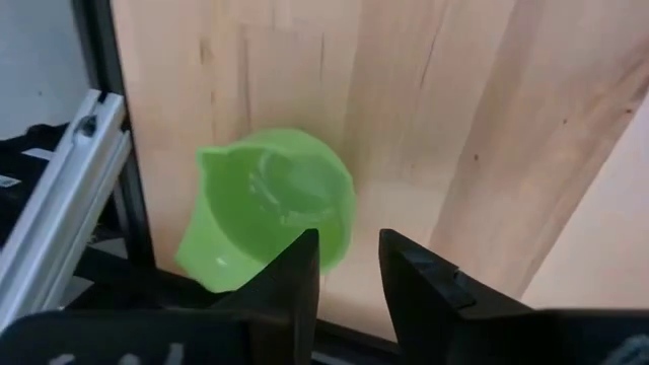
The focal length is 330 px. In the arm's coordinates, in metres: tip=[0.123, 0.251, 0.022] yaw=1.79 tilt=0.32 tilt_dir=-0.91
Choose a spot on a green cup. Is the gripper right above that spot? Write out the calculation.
Green cup: pixel (274, 203)
Going straight down, the gripper lands at: (370, 192)
Offset right in the image ≈ -0.040 m
Offset up in the image ≈ -0.008 m
Image right, in the arm's axes = (cos(yaw), sin(yaw)) = (cos(1.79), sin(1.79)) = (-0.217, 0.976)
Image up, in the arm's axes = (-sin(yaw), cos(yaw)) = (-0.976, -0.217)
Move = offset right · image right + offset up · image up = -0.040 · (-0.217, 0.976) + (-0.008) · (-0.976, -0.217) = (0.016, -0.037) m
Target = tip + move = (0.123, 0.251) + (0.016, -0.037) = (0.139, 0.214) m
Distance to move = √(0.016² + (-0.037)²) = 0.040 m
Lined up (within 0.02 m)? 0.040 ≥ 0.02, so no
